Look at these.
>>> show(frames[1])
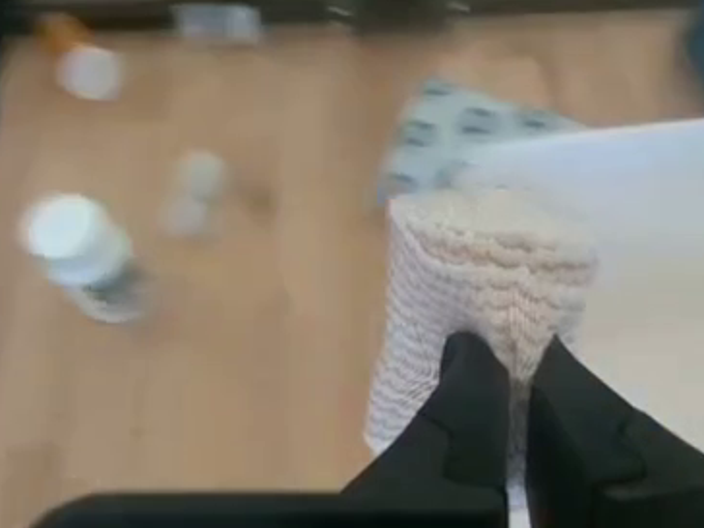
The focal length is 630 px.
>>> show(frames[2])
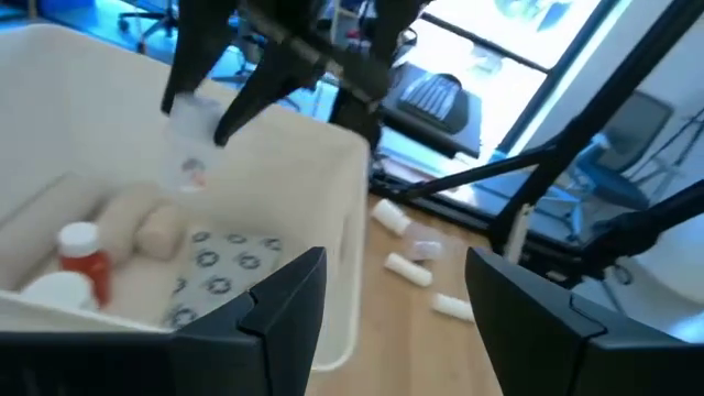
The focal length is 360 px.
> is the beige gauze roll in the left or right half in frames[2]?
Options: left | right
left
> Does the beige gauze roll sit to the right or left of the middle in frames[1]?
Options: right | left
right
